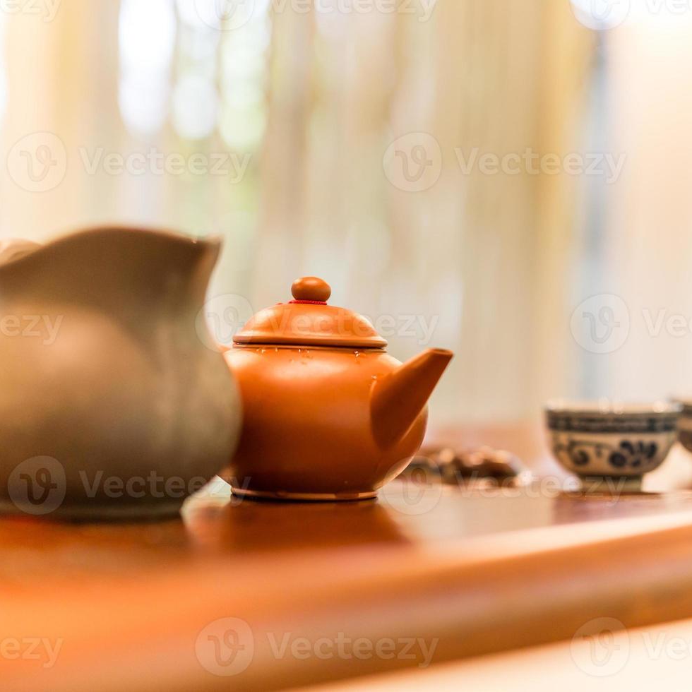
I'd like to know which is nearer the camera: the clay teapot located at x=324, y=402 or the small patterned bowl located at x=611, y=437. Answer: The closer one is the clay teapot.
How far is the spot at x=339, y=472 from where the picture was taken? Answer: I'd say 54.3 centimeters.
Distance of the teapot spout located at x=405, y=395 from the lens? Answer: It's about 53.9 centimeters away.
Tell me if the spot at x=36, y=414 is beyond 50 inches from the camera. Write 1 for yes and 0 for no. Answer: 0
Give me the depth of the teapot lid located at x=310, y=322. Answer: That's 56.0 centimeters.
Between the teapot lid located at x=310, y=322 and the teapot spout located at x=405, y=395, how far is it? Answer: Approximately 5.0 centimeters.
